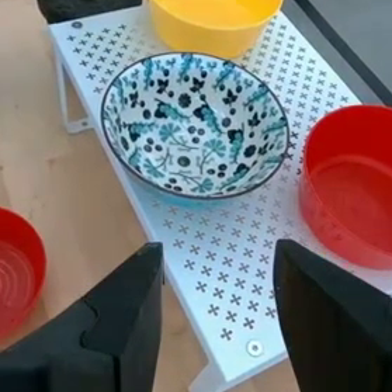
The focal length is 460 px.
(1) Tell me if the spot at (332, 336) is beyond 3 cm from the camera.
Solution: yes
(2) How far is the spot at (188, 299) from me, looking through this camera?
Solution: 28.0 cm
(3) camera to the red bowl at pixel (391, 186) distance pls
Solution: 34.4 cm
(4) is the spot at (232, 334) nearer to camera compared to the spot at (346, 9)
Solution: yes
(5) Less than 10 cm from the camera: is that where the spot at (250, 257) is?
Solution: no
